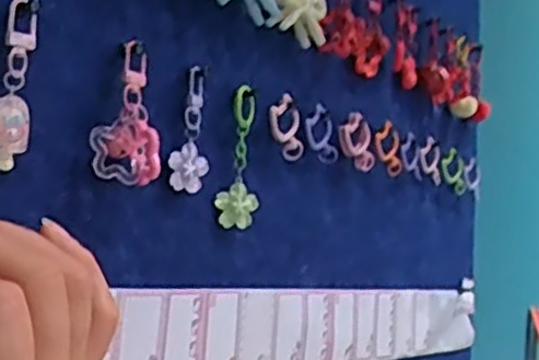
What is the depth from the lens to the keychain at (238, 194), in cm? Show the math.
Opposite edges: (240, 86), (239, 230)
Physical size across the view ≈ 8.0 cm
Apparent size = √((240 - 239)² + (230 - 86)²) = 144 px
Focal length ≈ 780 px
Depth = focal length · physical size / apparent size = 780 · 8.0 / 144 = 43.3 cm
